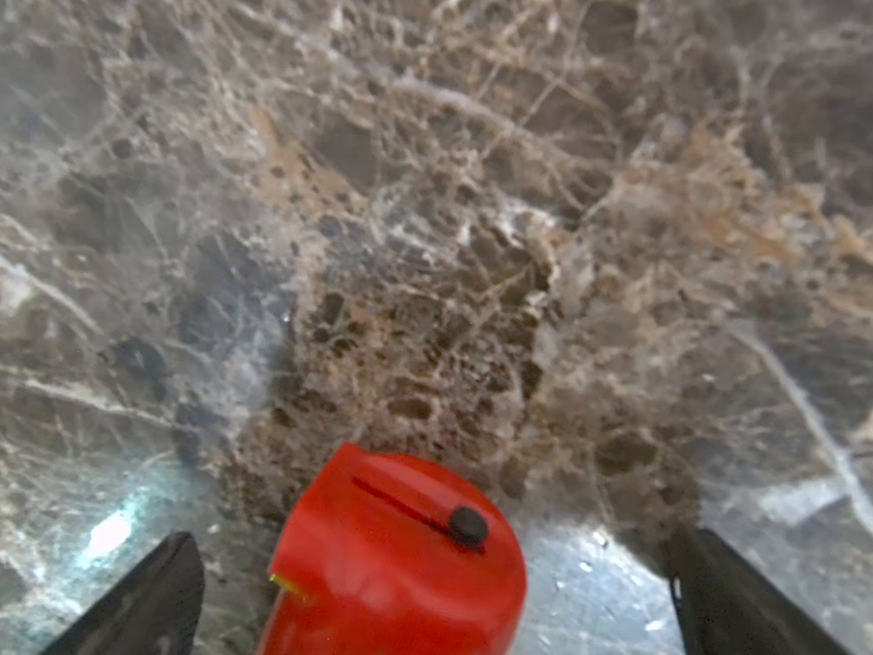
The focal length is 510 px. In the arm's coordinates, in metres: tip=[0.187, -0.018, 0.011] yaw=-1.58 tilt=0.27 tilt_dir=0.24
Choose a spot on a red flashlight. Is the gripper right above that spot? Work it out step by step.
Red flashlight: at (391, 605)
Where the gripper would land: (434, 560)
Gap right in the image ≈ -0.004 m
Gap up in the image ≈ 0.015 m (as if seen from straight overhead; perspective puts the point's pixel below the landing spot)
Image right, in the arm's axes = (cos(yaw), sin(yaw)) = (cos(-1.58), sin(-1.58)) = (-0.009, -1.000)
Image up, in the arm's axes = (-sin(yaw), cos(yaw)) = (1.000, -0.009)
Move = gap right * image right + gap up * image up = -0.004 * (-0.009, -1.000) + 0.015 * (1.000, -0.009) = (0.015, 0.004) m
Target = tip + move = (0.187, -0.018) + (0.015, 0.004) = (0.202, -0.014) m
Length of the move = sqrt(0.015^2 + 0.004^2) = 0.016 m
Lined up (within 0.02 m)? 0.016 < 0.02, so yes
